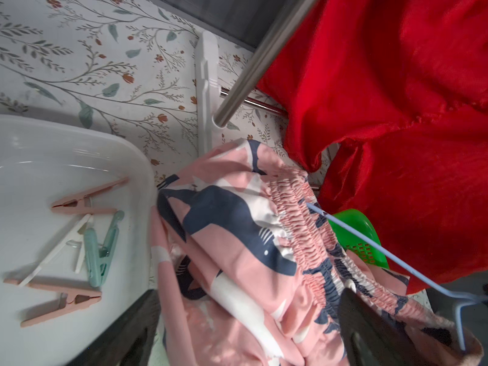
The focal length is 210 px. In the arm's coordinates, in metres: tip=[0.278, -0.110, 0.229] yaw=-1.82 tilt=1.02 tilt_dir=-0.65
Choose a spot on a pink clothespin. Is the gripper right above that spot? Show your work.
Pink clothespin: pixel (72, 205)
Spot straight below the gripper: (194, 293)
Offset right in the image ≈ -0.108 m
Offset up in the image ≈ 0.081 m
Image right, in the arm's axes = (cos(yaw), sin(yaw)) = (cos(-1.82), sin(-1.82)) = (-0.247, -0.969)
Image up, in the arm's axes = (-sin(yaw), cos(yaw)) = (0.969, -0.247)
Move = offset right × image right + offset up × image up = -0.108 × (-0.247, -0.969) + 0.081 × (0.969, -0.247) = (0.105, 0.085) m
Target = tip + move = (0.278, -0.110) + (0.105, 0.085) = (0.383, -0.025) m
Distance to move = √(0.105² + 0.085²) = 0.135 m
Lined up (within 0.02 m)? 0.135 ≥ 0.02, so no
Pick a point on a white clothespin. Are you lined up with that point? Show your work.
White clothespin: pixel (74, 235)
Spot straight below the gripper: (194, 293)
Offset right in the image ≈ -0.097 m
Offset up in the image ≈ 0.051 m
Image right, in the arm's axes = (cos(yaw), sin(yaw)) = (cos(-1.82), sin(-1.82)) = (-0.247, -0.969)
Image up, in the arm's axes = (-sin(yaw), cos(yaw)) = (0.969, -0.247)
Move = offset right × image right + offset up × image up = -0.097 × (-0.247, -0.969) + 0.051 × (0.969, -0.247) = (0.073, 0.081) m
Target = tip + move = (0.278, -0.110) + (0.073, 0.081) = (0.351, -0.029) m
Distance to move = √(0.073² + 0.081²) = 0.109 m
Lined up (within 0.02 m)? 0.109 ≥ 0.02, so no
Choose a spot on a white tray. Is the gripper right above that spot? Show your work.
White tray: pixel (25, 162)
Spot straight below the gripper: (194, 293)
Offset right in the image ≈ -0.158 m
Offset up in the image ≈ 0.117 m
Image right, in the arm's axes = (cos(yaw), sin(yaw)) = (cos(-1.82), sin(-1.82)) = (-0.247, -0.969)
Image up, in the arm's axes = (-sin(yaw), cos(yaw)) = (0.969, -0.247)
Move = offset right × image right + offset up × image up = -0.158 × (-0.247, -0.969) + 0.117 × (0.969, -0.247) = (0.152, 0.124) m
Target = tip + move = (0.278, -0.110) + (0.152, 0.124) = (0.430, 0.014) m
Distance to move = √(0.152² + 0.124²) = 0.196 m
Lined up (within 0.02 m)? 0.196 ≥ 0.02, so no
